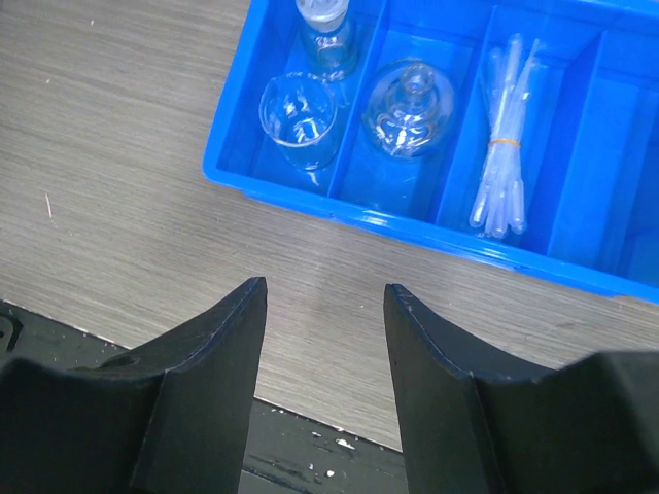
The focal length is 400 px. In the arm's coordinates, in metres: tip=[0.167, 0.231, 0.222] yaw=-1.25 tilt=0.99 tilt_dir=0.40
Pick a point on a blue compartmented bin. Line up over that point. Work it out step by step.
Blue compartmented bin: pixel (591, 131)
Going straight down, the gripper lands at: (355, 293)
Offset right in the image ≈ 0.206 m
Offset up in the image ≈ 0.141 m
Image right, in the arm's axes = (cos(yaw), sin(yaw)) = (cos(-1.25), sin(-1.25)) = (0.315, -0.949)
Image up, in the arm's axes = (-sin(yaw), cos(yaw)) = (0.949, 0.315)
Move = offset right × image right + offset up × image up = 0.206 × (0.315, -0.949) + 0.141 × (0.949, 0.315) = (0.199, -0.151) m
Target = tip + move = (0.167, 0.231) + (0.199, -0.151) = (0.366, 0.080) m
Length of the move = √(0.199² + (-0.151)²) = 0.250 m
Lined up before moving (within 0.02 m)? 0.250 ≥ 0.02, so no
